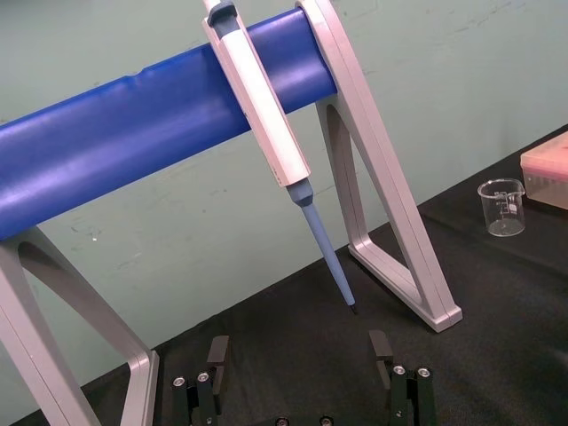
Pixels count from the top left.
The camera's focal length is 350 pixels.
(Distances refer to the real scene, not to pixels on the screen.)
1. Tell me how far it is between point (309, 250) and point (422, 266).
approx. 481 millimetres
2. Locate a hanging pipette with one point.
(266, 115)
